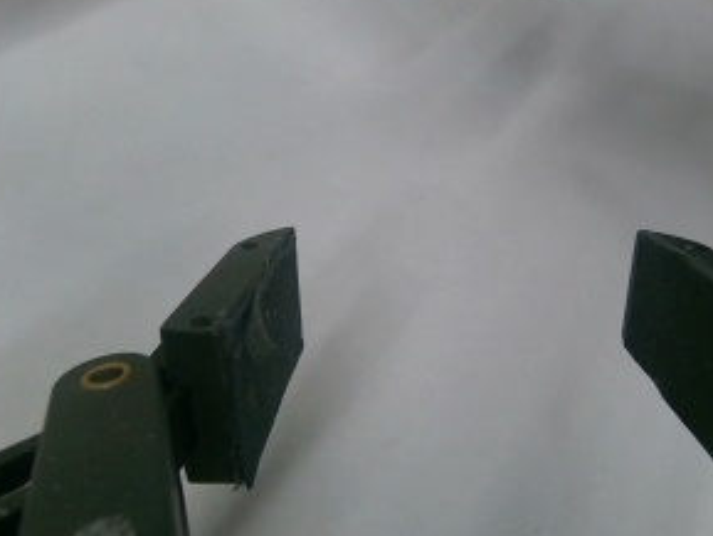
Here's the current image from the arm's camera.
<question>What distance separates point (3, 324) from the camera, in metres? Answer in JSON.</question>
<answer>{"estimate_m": 0.14}</answer>
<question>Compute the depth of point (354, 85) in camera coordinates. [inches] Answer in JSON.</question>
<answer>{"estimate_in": 8}</answer>
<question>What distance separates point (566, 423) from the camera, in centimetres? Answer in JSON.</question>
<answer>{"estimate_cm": 16}</answer>
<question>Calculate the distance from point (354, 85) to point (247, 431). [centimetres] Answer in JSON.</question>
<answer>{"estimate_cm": 15}</answer>
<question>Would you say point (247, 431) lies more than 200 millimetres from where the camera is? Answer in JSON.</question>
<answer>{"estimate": false}</answer>
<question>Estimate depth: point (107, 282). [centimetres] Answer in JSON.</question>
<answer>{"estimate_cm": 15}</answer>
